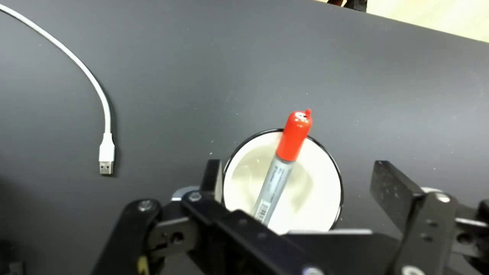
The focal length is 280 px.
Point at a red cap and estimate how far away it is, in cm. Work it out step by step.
Position in the image: (299, 121)
Edges: (284, 159), (303, 112)
Size in pixels = √((303 − 284)² + (159 − 112)²) = 51 px
Real size ≈ 3.4 cm
Distance = focal length × real size ÷ size in pixels = 280 × 3.4 ÷ 51 = 18.7 cm
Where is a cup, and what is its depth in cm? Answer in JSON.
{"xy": [308, 210], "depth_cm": 20.1}
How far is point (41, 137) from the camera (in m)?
0.27
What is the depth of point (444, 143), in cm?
33.9
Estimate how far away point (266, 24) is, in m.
0.33
